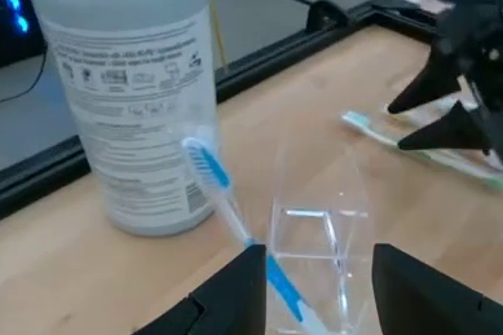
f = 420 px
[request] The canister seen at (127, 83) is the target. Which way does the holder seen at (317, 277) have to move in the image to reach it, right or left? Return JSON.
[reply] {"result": "left"}
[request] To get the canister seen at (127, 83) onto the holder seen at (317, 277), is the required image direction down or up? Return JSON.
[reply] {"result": "down"}
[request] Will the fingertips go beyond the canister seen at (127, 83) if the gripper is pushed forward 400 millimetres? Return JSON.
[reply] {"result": true}
